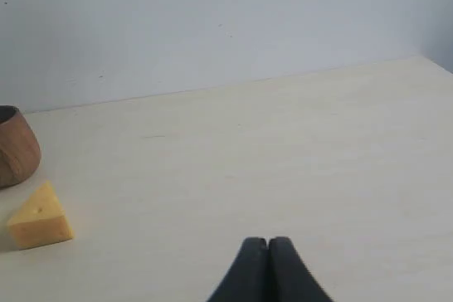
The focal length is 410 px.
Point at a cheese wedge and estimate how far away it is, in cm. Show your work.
Location: (39, 216)
Edges: (26, 200), (46, 245)
Span in pixels = sqrt((46 - 26)**2 + (245 - 200)**2) = 49 px
Real span ~ 4.7 cm
Distance = focal length * real span / span in pixels = 410 * 4.7 / 49 = 39.3 cm
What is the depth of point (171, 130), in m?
0.565
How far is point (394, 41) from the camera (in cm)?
70.7
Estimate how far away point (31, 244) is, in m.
0.385
